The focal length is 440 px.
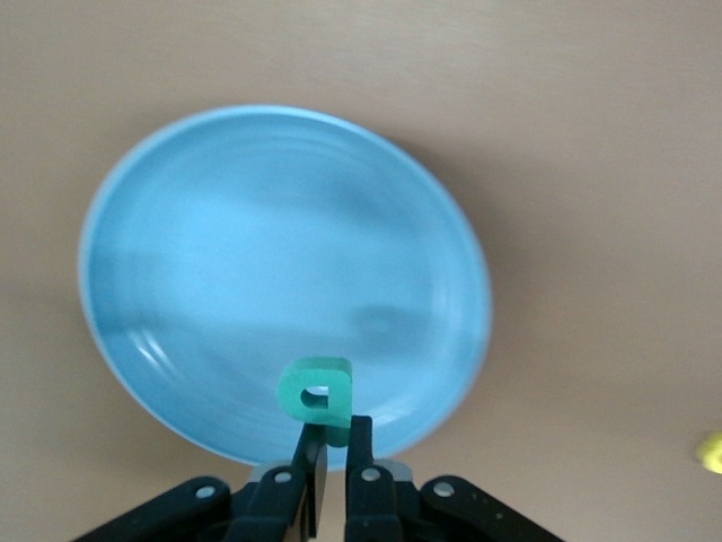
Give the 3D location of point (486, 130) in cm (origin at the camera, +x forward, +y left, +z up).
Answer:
(20.2, -5.7, 6.7)

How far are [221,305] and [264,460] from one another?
0.093m

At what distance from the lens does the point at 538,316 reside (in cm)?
23.7

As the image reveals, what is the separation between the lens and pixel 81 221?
0.224m

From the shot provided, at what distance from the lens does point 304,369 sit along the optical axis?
13.9 cm

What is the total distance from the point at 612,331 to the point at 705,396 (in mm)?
77

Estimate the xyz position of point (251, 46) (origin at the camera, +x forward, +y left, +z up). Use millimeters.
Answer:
(191, 50, 101)

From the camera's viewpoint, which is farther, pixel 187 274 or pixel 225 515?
pixel 187 274

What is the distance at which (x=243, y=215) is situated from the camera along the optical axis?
0.708 ft

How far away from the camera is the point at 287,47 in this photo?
0.627ft

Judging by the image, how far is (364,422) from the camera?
154 millimetres

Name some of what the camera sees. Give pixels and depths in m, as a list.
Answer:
- blue plate (170, 203): 0.211 m

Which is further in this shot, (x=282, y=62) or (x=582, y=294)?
(x=582, y=294)

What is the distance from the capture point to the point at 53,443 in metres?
0.284

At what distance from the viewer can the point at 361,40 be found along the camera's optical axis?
0.189 meters

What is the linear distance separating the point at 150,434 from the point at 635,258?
0.303 metres

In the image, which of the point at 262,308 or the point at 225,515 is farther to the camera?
the point at 262,308

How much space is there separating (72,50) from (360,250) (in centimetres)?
15.8
